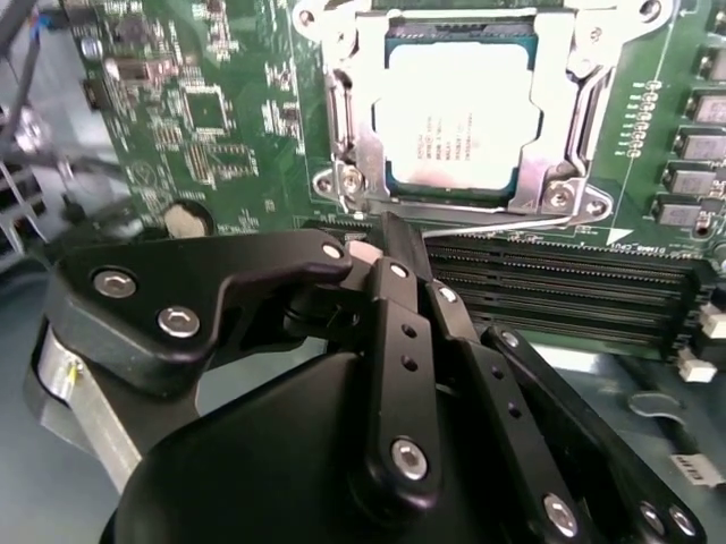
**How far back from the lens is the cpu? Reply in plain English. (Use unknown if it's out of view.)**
Close to 5.3 inches.

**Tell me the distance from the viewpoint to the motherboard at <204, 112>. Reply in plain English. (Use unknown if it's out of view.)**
The motherboard at <204, 112> sits about 6.7 inches away.

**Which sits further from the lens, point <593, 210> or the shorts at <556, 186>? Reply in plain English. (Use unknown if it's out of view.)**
unknown

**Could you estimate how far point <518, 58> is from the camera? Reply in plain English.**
Around 4.8 inches.

